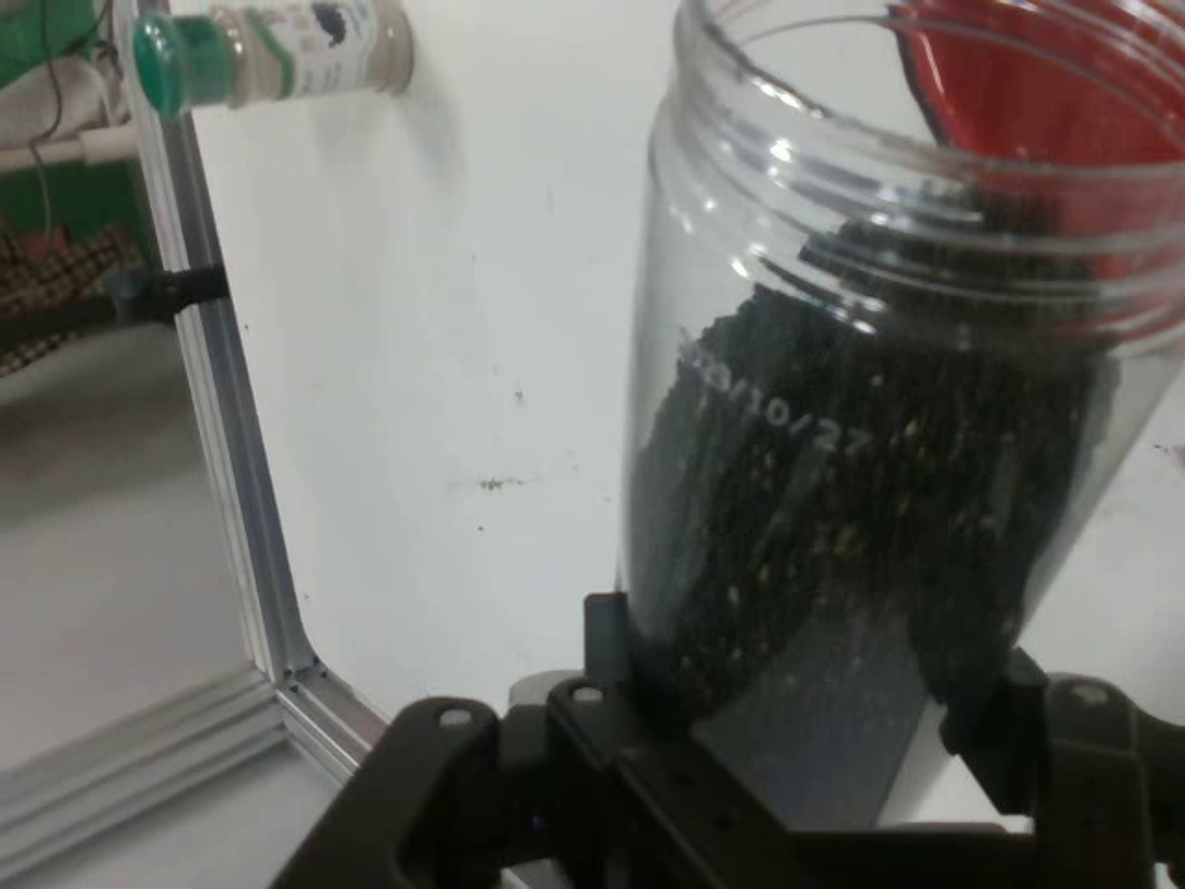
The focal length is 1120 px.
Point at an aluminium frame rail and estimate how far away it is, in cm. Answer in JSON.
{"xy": [224, 463], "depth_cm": 95.6}
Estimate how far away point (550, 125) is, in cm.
41.1
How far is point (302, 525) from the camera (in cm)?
73.7
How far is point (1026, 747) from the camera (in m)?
0.143
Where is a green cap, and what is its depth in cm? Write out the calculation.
Pixel: (186, 63)
Edges: (139, 70), (229, 48)
Apparent size = sqrt((229 - 139)^2 + (70 - 48)^2) = 93 px
Actual size ≈ 3.4 cm
Depth = focal length * actual size / apparent size = 1120 * 3.4 / 93 = 40.9 cm
